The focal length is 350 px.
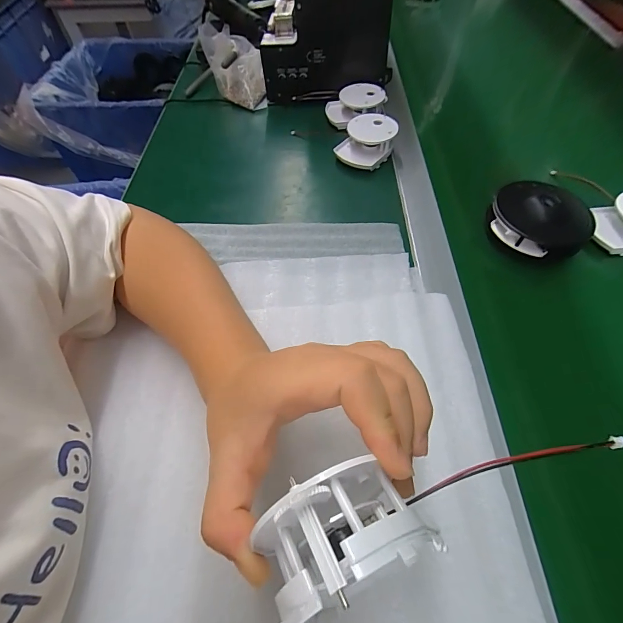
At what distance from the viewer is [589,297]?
23.96 inches

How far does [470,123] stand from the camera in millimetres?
1260

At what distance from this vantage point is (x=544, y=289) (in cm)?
62.9

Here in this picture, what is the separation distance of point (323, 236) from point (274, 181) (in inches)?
4.68

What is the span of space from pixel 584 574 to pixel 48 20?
2.45m

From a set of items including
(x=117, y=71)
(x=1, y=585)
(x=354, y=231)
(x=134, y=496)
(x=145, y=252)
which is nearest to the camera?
(x=1, y=585)

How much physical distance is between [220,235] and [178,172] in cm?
17.3

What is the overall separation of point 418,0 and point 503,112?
20.20 inches

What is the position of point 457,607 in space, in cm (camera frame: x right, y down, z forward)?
(8.5, 17.1, 20.1)

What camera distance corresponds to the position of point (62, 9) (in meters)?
1.53

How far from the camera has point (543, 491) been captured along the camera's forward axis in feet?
2.06

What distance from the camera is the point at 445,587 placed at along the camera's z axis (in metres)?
0.21

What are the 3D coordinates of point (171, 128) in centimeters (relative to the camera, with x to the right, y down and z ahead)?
(-21.9, -28.6, 54.2)

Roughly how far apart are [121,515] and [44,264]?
0.17 meters

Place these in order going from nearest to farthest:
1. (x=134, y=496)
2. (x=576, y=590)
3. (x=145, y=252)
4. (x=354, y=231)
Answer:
1. (x=134, y=496)
2. (x=145, y=252)
3. (x=354, y=231)
4. (x=576, y=590)

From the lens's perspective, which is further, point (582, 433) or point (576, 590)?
point (582, 433)

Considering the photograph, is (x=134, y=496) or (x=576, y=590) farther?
(x=576, y=590)

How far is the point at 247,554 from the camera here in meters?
0.13

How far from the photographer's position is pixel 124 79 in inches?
44.09

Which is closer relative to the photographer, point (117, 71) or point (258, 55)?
point (258, 55)

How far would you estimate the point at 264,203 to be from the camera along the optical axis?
423mm

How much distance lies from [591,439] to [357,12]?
2.631 feet

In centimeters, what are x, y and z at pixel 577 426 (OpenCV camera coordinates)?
(49.1, 21.2, 64.3)
